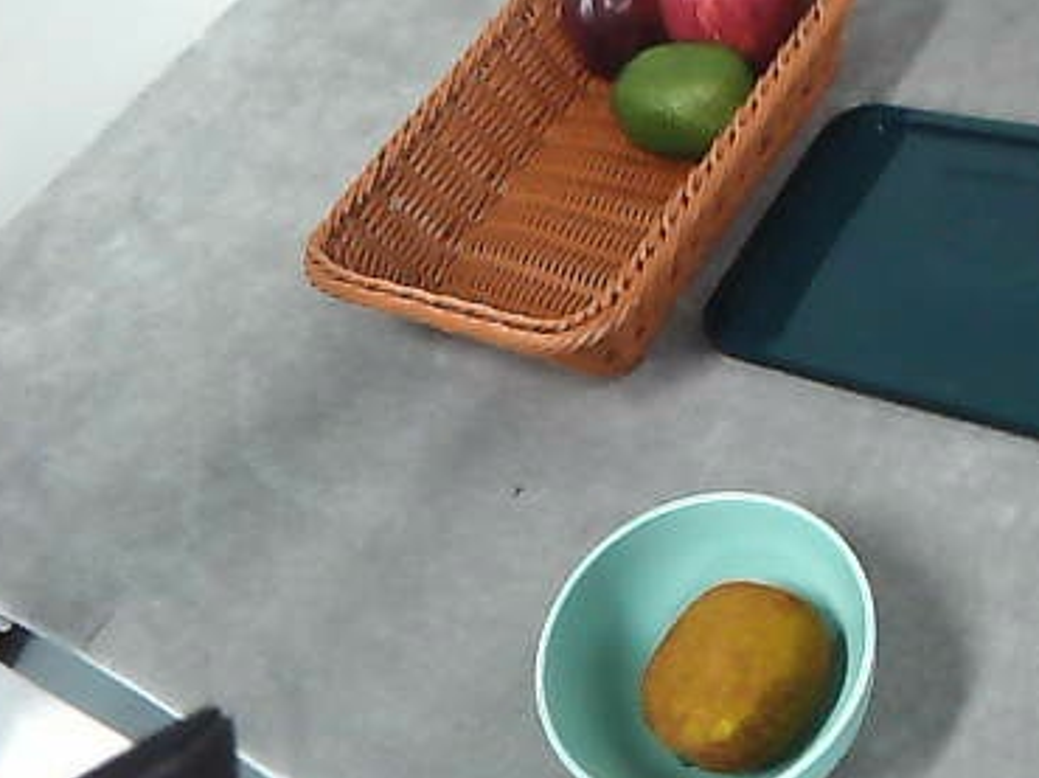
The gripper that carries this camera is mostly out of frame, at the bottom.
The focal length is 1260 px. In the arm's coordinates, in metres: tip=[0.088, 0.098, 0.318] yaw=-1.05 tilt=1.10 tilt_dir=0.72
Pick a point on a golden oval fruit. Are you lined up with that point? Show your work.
Golden oval fruit: at (739, 675)
Where the gripper would land if it went straight down: below the image
Gap right in the image ≈ -0.079 m
Gap up in the image ≈ 0.154 m
Image right, in the arm's axes = (cos(yaw), sin(yaw)) = (cos(-1.05), sin(-1.05)) = (0.498, -0.867)
Image up, in the arm's axes = (-sin(yaw), cos(yaw)) = (0.867, 0.498)
Move = gap right × image right + gap up × image up = -0.079 × (0.498, -0.867) + 0.154 × (0.867, 0.498) = (0.094, 0.145) m
New position = tip + move = (0.088, 0.098) + (0.094, 0.145) = (0.182, 0.243) m
Distance to move = √(0.094² + 0.145²) = 0.173 m
Lined up (within 0.02 m)? 0.173 ≥ 0.02, so no
